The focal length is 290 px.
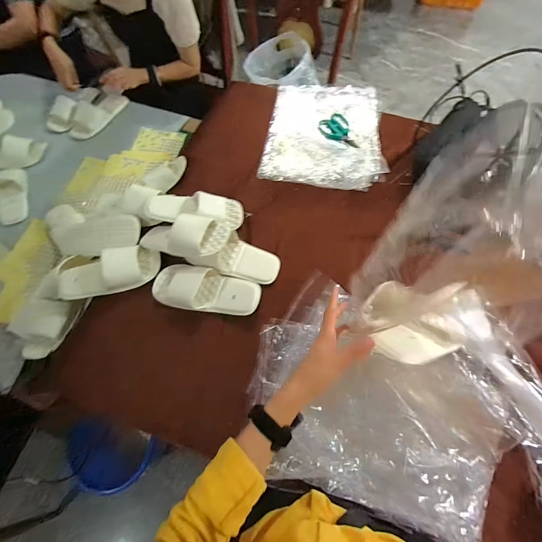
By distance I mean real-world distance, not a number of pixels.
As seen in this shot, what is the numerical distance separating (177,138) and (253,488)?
98.7 centimetres

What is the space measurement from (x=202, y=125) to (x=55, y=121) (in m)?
0.53

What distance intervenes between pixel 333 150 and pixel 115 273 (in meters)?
0.64

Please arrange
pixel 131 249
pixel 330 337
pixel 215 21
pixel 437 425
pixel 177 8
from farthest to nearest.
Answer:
pixel 215 21
pixel 177 8
pixel 131 249
pixel 437 425
pixel 330 337

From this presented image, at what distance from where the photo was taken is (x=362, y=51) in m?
2.14

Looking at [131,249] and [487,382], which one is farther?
[131,249]

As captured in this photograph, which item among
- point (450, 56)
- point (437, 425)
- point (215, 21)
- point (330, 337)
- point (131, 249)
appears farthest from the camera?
point (450, 56)

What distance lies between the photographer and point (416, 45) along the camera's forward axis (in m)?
2.02

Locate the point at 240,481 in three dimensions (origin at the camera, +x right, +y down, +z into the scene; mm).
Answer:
(-36, 249, 343)

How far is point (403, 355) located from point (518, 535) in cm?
36.4

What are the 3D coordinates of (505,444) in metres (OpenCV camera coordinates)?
(0.385, 0.285, 0.477)

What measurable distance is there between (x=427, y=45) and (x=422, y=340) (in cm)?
243.4

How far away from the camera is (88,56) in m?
1.54

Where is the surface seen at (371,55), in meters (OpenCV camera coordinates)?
(0.743, -1.595, 2.155)

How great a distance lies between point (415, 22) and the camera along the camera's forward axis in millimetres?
2005

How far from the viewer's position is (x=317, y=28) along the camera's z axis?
1096mm

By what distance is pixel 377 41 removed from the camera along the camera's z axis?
6.966 ft

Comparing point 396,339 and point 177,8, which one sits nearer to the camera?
point 396,339

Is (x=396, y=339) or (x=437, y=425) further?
(x=437, y=425)

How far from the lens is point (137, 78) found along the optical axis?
3.337 ft

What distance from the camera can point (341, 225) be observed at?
0.73 meters

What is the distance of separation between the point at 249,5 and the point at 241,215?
115.6 centimetres

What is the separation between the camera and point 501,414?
0.51 m
